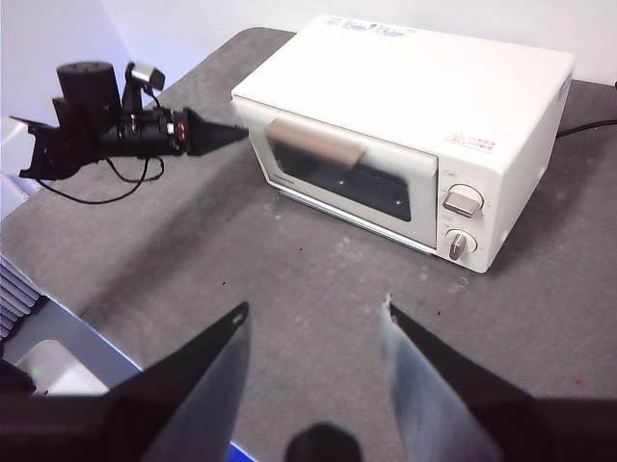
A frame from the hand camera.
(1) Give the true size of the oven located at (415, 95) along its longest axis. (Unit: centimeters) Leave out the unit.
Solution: 40.1
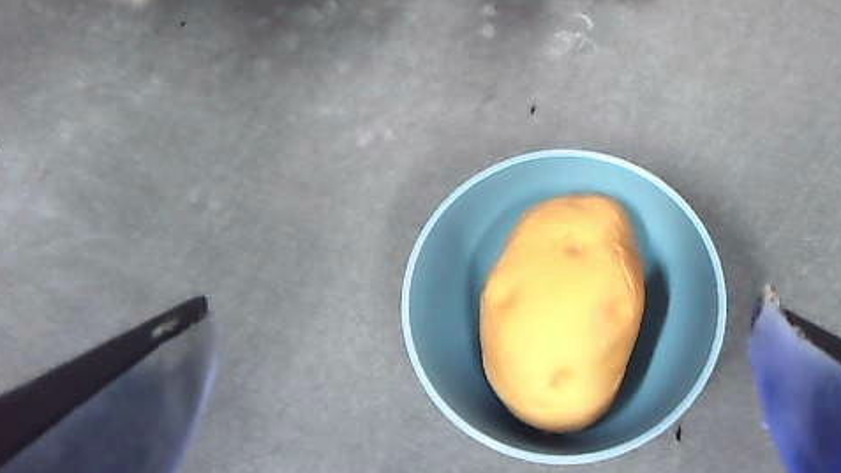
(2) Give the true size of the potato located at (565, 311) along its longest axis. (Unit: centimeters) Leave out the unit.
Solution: 9.1
